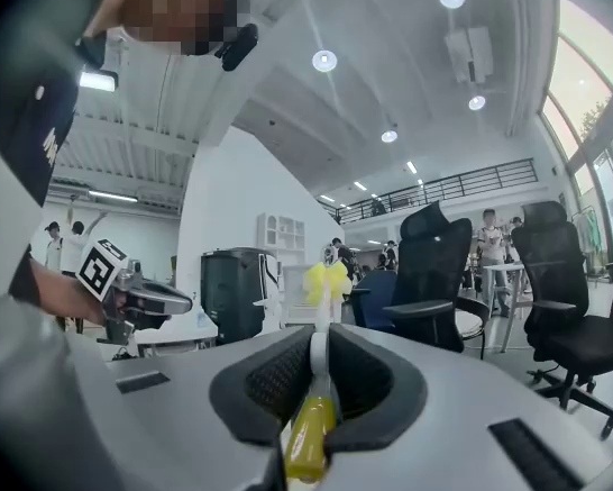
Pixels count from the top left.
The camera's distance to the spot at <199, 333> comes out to 0.9 m.
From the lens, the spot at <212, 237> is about 1.9 m away.
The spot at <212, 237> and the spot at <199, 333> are 1.3 m apart.
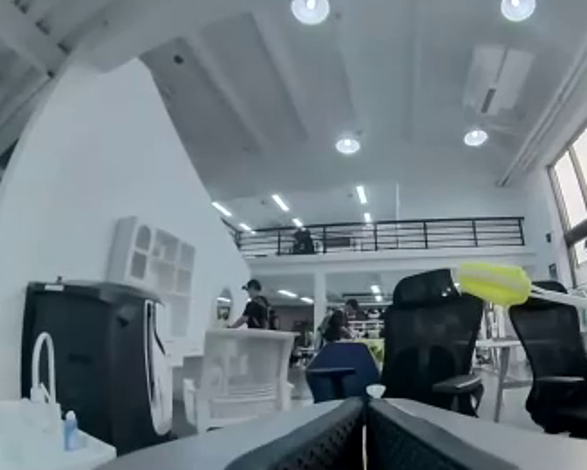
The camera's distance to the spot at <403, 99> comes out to 5.2 m.
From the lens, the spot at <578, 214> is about 3.5 m away.
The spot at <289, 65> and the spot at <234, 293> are 4.4 m apart.
